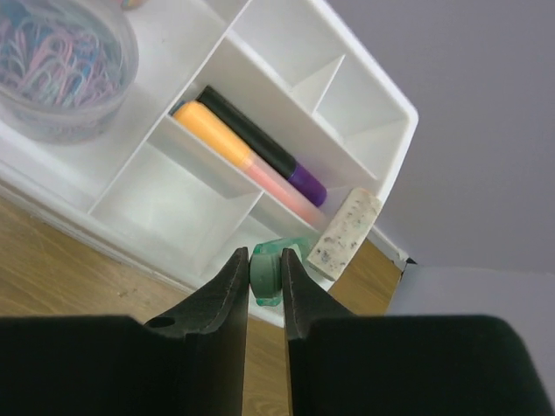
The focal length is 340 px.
How far from the camera would you say the point at (289, 310) is, in cm?
The depth is 8.2cm.

is the camera less than 120cm away from the point at (492, 287)
Yes.

In terms of distance from the camera, does the point at (412, 296) exceed the point at (70, 196)?
Yes.

Now find how far the point at (384, 225) is from the point at (412, 296). Answer in cm.
About 15.0cm.

